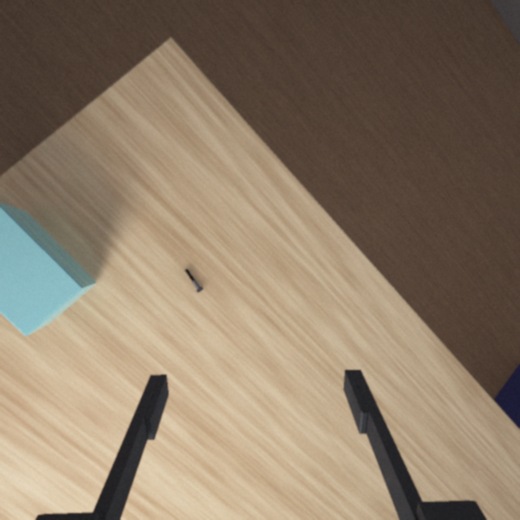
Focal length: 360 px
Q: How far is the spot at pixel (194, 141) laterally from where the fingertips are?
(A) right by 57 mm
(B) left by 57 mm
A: B
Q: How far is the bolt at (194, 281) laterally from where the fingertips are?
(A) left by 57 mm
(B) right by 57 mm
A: A
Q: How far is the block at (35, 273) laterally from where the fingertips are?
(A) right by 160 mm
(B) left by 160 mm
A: B
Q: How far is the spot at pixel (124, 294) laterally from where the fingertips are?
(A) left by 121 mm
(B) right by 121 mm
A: A
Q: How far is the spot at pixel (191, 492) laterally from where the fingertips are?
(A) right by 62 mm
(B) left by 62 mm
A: B
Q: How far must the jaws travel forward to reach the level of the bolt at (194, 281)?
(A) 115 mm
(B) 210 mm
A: B
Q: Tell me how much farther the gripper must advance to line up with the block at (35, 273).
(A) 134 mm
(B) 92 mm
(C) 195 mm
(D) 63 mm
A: A
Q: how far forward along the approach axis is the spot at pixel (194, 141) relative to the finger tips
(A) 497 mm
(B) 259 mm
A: B
